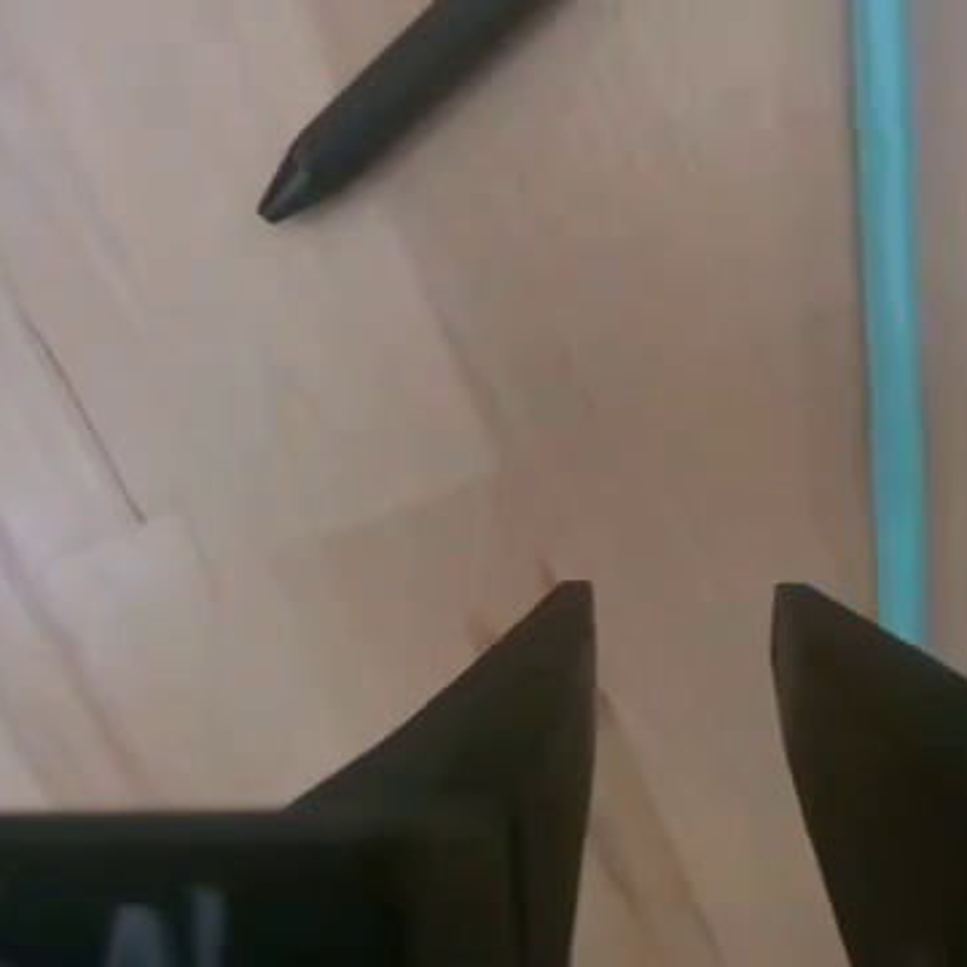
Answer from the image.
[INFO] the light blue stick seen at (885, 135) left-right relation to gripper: right
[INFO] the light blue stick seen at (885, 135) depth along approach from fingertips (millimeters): 36
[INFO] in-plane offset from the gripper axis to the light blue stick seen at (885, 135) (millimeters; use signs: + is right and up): [27, 58]
